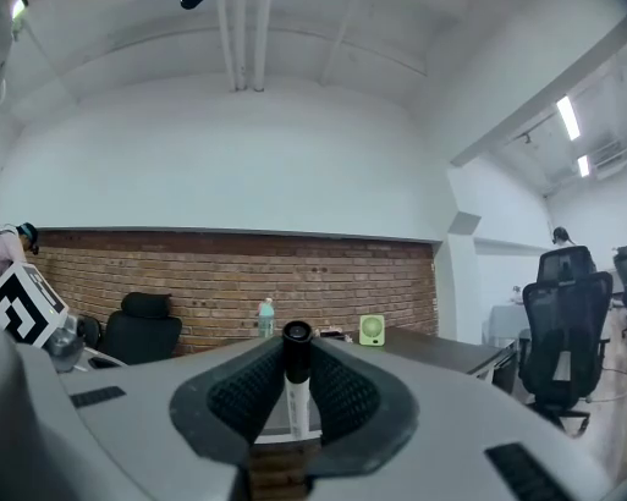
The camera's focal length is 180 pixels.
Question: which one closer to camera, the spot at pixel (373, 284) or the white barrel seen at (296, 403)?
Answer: The white barrel seen at (296, 403)

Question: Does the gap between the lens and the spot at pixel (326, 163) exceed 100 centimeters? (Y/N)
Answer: Y

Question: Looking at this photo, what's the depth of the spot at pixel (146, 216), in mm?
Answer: 909 millimeters

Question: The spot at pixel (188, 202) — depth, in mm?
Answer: 1000 millimeters

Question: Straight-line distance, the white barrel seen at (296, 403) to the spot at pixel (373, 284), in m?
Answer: 1.327 meters

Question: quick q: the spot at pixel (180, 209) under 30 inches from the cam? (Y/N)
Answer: N

